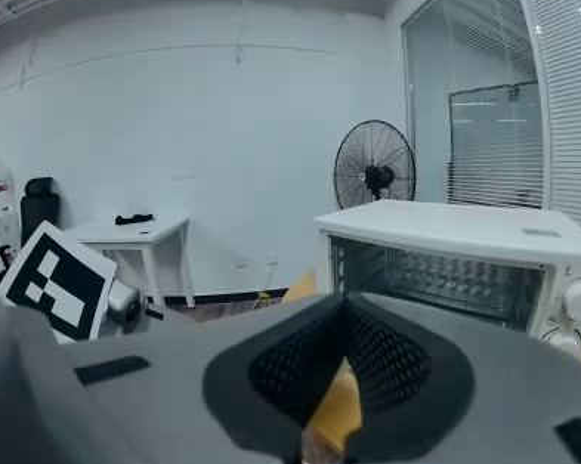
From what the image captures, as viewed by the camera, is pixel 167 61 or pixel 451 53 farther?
pixel 167 61

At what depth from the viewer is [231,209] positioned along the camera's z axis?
5.905 feet

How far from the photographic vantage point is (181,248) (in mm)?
1814

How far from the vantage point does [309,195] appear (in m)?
1.80

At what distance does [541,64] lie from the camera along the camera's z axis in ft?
1.16

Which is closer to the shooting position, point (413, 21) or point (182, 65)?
point (413, 21)

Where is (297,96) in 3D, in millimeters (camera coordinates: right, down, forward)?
(17, -1067, 1588)

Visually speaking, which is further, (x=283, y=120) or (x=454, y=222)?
(x=283, y=120)

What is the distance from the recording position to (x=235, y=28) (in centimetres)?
141.0

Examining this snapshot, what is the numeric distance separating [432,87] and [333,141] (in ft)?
2.87

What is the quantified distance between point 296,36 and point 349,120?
2.861 ft

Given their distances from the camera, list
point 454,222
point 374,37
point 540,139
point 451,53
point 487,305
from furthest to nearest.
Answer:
point 374,37 → point 451,53 → point 540,139 → point 487,305 → point 454,222

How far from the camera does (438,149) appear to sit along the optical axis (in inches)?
46.51

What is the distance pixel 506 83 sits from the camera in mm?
569

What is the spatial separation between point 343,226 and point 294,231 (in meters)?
1.54

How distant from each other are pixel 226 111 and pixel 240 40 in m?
0.62

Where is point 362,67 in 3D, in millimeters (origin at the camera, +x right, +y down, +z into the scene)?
(566, -1415, 1517)

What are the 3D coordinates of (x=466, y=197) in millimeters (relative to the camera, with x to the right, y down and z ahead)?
(1001, -165, 1017)

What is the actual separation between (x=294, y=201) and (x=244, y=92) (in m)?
0.96

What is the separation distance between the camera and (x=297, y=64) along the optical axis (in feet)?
4.96

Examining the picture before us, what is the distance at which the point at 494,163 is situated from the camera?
2.541ft

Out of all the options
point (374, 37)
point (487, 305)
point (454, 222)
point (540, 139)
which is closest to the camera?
point (454, 222)

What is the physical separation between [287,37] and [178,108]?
106.1cm
